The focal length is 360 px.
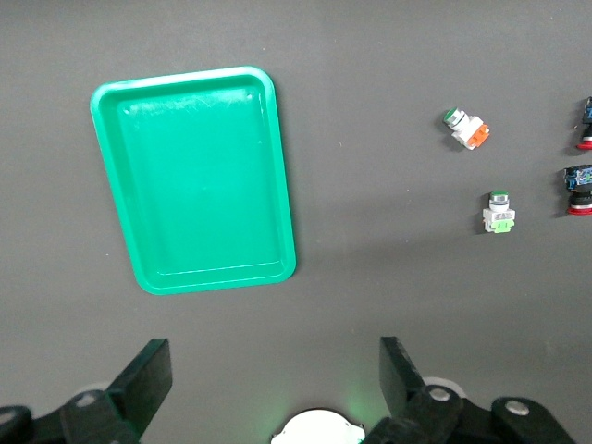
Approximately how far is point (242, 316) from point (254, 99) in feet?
1.209

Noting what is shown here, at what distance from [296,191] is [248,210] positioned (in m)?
0.084

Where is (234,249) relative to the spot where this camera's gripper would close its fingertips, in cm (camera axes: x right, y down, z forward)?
(-9.7, -2.3, 43.7)

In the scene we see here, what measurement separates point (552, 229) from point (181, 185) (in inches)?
24.39

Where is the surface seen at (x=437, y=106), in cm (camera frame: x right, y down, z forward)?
(20.9, -18.0, 53.9)

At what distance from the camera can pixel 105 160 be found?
52.8cm

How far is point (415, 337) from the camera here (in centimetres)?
65.8

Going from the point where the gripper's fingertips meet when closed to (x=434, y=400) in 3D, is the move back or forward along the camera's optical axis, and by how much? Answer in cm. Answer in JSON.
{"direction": "back", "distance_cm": 6.2}

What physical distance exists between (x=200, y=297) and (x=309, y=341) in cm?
21.3

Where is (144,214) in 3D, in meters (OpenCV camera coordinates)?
(-0.250, -0.019, 0.580)

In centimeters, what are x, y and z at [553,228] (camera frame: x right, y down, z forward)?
(43.0, 0.3, 59.9)

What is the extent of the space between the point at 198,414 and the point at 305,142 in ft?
1.855

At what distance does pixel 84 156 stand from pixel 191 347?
37.3 centimetres

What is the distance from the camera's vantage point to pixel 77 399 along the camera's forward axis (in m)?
0.106

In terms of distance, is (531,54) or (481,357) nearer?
(531,54)

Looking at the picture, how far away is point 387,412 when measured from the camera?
709 millimetres

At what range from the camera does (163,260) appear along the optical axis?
0.605 m

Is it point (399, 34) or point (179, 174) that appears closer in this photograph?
point (399, 34)

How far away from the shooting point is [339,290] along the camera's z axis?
2.059 feet

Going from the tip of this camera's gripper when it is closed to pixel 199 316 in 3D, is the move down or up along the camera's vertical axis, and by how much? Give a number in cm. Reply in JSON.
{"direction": "down", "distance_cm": 10.0}

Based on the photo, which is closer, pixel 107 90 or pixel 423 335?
pixel 107 90

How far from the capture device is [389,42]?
0.512m

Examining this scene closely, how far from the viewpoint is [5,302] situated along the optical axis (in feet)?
2.050

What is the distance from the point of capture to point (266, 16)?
1.639 feet

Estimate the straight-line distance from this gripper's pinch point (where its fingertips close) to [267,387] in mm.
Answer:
581
